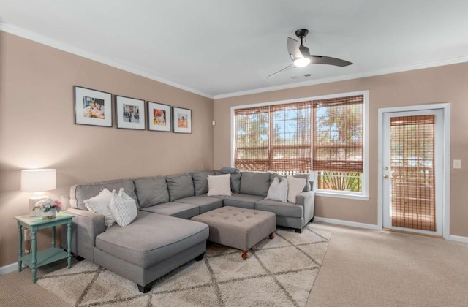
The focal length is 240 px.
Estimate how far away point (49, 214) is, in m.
2.588
